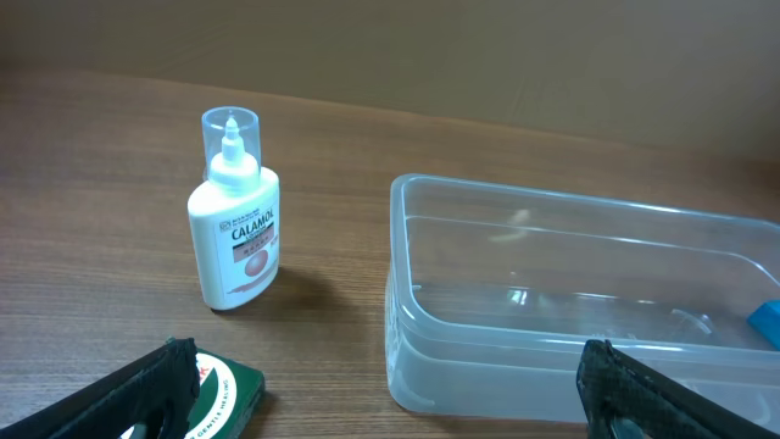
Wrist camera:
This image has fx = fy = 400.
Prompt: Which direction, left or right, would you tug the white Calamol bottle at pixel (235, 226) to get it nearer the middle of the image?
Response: right

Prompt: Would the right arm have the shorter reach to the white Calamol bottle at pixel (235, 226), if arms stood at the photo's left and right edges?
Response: no

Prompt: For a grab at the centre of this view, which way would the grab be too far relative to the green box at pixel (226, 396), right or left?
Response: right

